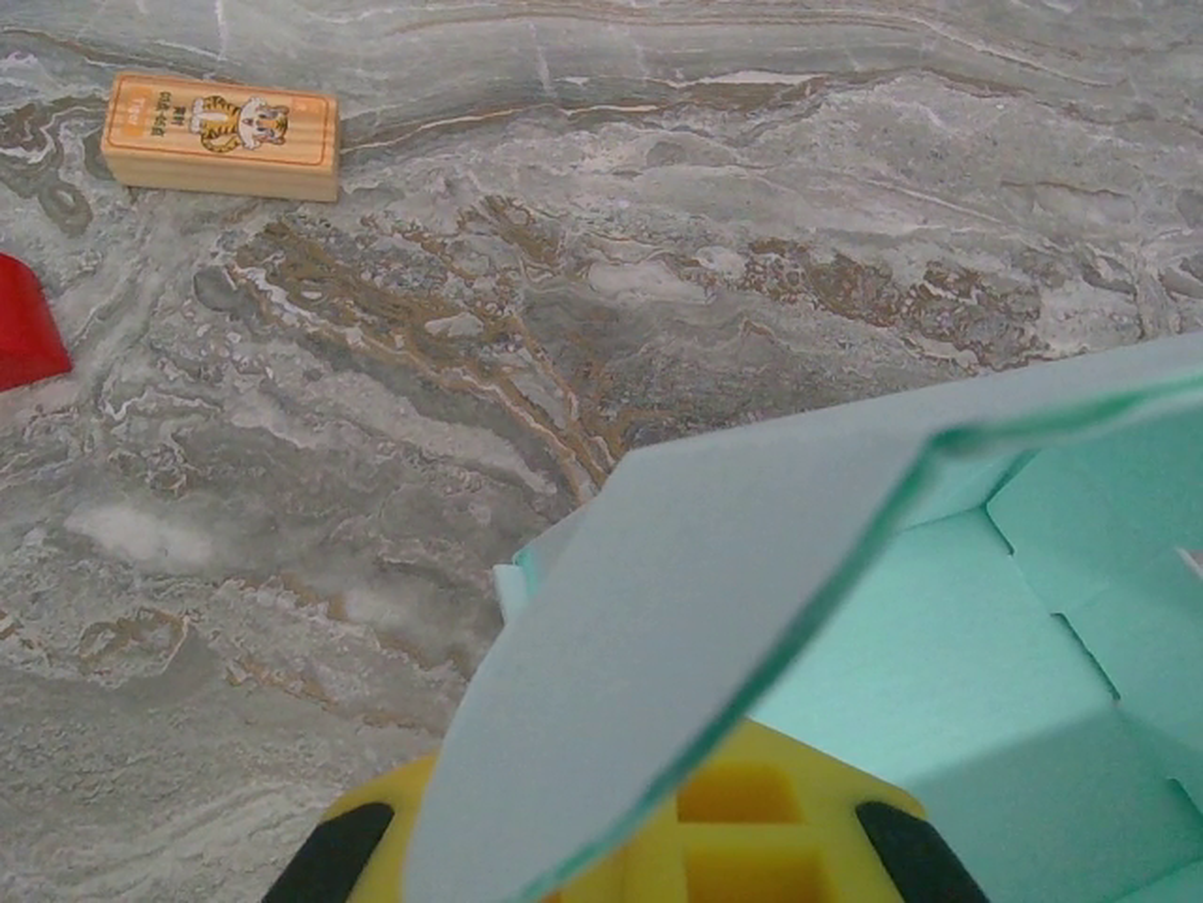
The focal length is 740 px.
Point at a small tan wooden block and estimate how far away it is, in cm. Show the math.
Location: (177, 132)
Endpoints: (217, 190), (226, 85)
Apparent size = √((226 - 217)² + (190 - 85)²) = 105 px
Physical size ≈ 3.1 cm
Depth = focal length · physical size / apparent size = 740 · 3.1 / 105 = 21.8 cm
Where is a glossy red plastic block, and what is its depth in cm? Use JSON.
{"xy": [31, 347], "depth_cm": 17.7}
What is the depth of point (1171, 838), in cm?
19.7
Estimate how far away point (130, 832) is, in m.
0.155
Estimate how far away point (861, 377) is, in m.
0.246
